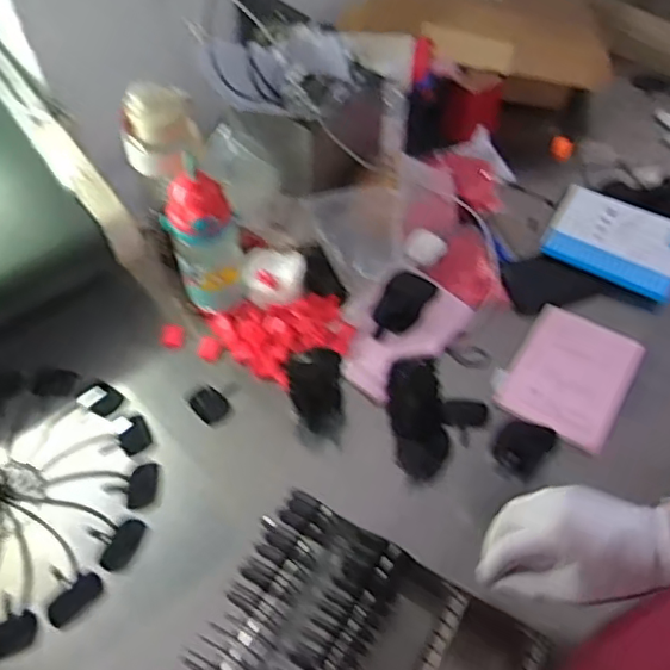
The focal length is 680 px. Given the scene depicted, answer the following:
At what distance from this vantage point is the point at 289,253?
89.2 cm

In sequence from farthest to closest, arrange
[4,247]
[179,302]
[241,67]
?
[179,302] > [241,67] > [4,247]

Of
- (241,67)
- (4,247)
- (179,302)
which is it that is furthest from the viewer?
(179,302)

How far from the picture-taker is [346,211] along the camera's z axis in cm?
86.4

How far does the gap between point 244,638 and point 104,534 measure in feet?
0.743

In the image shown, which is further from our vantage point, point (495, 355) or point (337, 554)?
point (495, 355)

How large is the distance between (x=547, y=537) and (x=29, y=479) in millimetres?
565

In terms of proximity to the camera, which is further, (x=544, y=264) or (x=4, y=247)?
(x=544, y=264)

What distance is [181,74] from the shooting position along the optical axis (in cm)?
96.1

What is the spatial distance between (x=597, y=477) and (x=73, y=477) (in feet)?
1.891

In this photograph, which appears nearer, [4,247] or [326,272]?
[4,247]

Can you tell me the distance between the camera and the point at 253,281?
0.868 meters

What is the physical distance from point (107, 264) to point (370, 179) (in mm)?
351

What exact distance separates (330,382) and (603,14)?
920 millimetres

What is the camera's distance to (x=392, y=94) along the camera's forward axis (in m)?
0.948

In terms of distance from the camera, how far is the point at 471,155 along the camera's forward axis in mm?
1059

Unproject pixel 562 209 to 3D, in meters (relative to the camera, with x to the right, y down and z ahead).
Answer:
(0.320, -0.177, 0.962)

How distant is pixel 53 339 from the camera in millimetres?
887

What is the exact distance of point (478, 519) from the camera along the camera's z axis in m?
0.730

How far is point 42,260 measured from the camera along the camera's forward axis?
805 millimetres

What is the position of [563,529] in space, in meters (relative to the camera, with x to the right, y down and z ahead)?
(0.170, 0.145, 0.508)

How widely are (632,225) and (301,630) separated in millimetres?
691

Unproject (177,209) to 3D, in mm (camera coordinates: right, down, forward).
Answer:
(-179, -142, 772)
